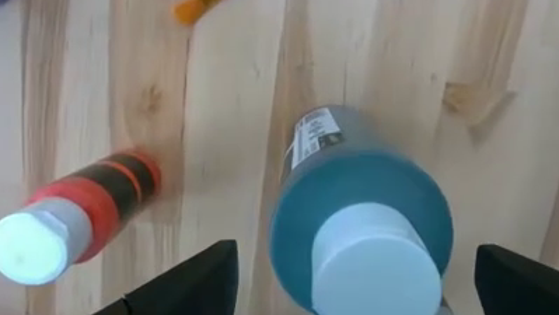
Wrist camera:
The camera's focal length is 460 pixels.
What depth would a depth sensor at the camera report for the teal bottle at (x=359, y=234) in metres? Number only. 0.098
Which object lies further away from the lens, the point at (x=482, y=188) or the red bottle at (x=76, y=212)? point at (x=482, y=188)
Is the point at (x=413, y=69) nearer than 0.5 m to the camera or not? Yes
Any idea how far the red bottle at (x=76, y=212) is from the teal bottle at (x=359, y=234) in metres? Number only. 0.119
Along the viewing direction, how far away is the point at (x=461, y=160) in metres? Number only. 0.245
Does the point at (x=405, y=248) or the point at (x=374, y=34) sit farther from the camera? point at (x=374, y=34)
